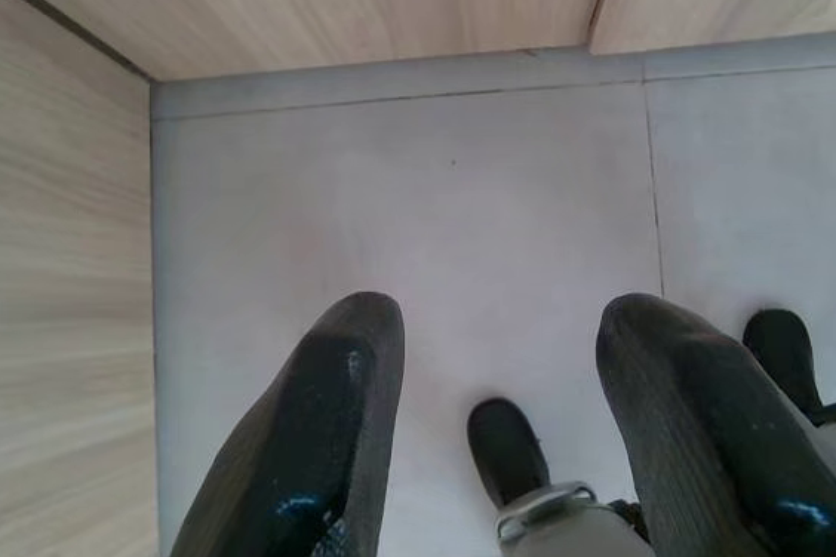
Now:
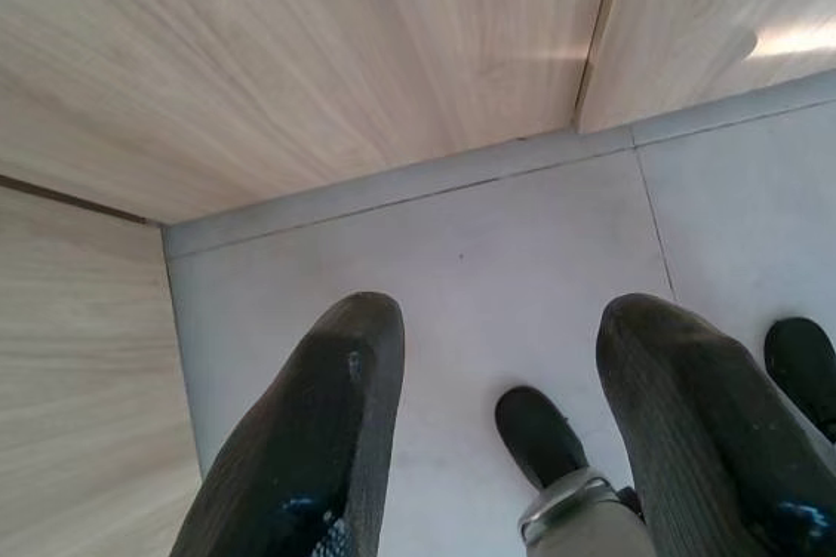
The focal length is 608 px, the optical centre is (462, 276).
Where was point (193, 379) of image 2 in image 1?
[160, 245]
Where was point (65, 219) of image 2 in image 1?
[50, 34]
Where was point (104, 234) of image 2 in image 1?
[89, 65]
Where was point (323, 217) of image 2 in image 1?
[319, 100]
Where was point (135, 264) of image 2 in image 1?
[117, 107]
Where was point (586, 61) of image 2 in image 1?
out of view
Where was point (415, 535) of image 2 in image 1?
hidden
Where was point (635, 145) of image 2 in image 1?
[644, 79]
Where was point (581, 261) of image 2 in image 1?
[573, 184]
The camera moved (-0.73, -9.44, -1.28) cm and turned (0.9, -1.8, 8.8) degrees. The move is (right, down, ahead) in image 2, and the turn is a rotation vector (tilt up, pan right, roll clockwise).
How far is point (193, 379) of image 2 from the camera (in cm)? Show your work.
In image 1: (160, 245)
Lens distortion: small
Without the rotation = (160, 245) rotated by (-0.9, 1.8, -8.8) degrees = (183, 299)
Disparity in y = 299 − 379 = -80 px
Pixels from centre = 299 − 276 = 23 px
Depth = (focal length × move down − pixels from centre × move ahead) ÷ disparity = (608 × (-9.44) − 23 × (-1.28)) ÷ (-80) = (-5739.52 − (-29.44)) ÷ (-80) = -5710.08 ÷ (-80) = 71.4 cm
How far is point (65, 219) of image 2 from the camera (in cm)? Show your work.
In image 1: (50, 34)
Lens distortion: small
Without the rotation = (50, 34) rotated by (-0.9, 1.8, -8.8) degrees = (49, 112)
Disparity in y = 112 − 219 = -107 px
Pixels from centre = 112 − 276 = -164 px
Depth = (focal length × move down − pixels from centre × move ahead) ÷ disparity = (608 × (-9.44) − (-164) × (-1.28)) ÷ (-107) = (-5739.52 − 209.92) ÷ (-107) = -5949.44 ÷ (-107) = 55.6 cm
